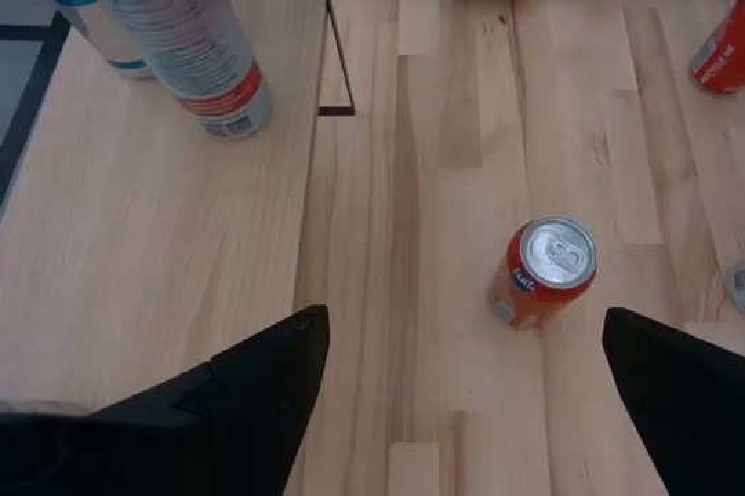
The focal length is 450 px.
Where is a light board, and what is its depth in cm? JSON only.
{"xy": [126, 248], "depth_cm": 28.4}
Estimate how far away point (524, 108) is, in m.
0.502
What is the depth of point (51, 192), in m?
0.297
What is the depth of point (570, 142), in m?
0.487
